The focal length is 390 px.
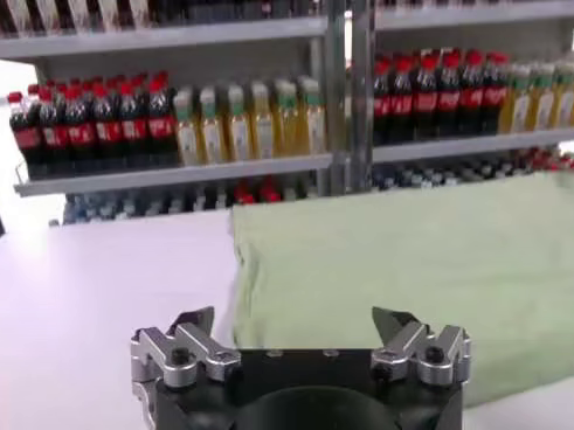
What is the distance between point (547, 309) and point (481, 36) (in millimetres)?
1371

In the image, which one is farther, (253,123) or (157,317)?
(253,123)

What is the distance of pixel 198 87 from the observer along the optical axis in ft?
3.904

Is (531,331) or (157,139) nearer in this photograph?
(531,331)

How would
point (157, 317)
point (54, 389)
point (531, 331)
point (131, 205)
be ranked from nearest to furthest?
1. point (54, 389)
2. point (531, 331)
3. point (157, 317)
4. point (131, 205)

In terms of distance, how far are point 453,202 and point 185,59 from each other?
1050mm

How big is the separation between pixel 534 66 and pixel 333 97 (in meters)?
0.643

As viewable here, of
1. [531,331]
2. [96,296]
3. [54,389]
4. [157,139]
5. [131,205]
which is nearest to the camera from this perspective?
[54,389]

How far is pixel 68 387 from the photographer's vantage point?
28.2 centimetres

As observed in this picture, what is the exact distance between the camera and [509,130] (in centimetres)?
119.4

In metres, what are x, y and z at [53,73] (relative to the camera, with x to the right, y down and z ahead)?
(-0.787, -0.477, 1.263)

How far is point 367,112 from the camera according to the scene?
986 mm

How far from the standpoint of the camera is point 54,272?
0.438 meters

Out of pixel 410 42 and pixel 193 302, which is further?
pixel 410 42

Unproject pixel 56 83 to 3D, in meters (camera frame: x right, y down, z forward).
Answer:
(-0.723, -0.412, 1.177)

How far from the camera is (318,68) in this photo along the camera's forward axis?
1.393m

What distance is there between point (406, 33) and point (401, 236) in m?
1.122

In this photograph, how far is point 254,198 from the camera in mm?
1214

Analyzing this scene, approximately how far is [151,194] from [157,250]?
2.904ft

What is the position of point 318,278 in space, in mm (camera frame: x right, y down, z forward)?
(32, 66, 404)

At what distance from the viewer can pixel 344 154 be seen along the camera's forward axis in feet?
3.471

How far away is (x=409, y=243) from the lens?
463mm

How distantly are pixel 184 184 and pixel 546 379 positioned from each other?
4.033 ft
